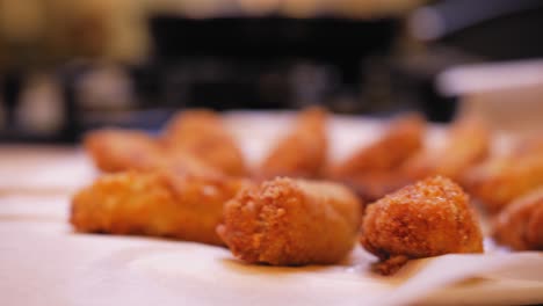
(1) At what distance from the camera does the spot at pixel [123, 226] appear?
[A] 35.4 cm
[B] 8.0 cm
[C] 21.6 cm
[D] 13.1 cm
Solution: A
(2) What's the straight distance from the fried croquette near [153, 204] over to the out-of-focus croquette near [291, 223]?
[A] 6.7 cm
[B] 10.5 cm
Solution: A
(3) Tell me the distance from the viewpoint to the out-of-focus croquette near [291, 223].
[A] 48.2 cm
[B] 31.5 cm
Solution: B
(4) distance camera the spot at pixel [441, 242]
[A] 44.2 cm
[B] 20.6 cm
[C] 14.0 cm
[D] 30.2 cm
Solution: D
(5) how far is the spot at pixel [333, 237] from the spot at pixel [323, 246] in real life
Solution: 0.8 cm
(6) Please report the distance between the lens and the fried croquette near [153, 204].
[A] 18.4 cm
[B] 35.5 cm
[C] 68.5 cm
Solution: B
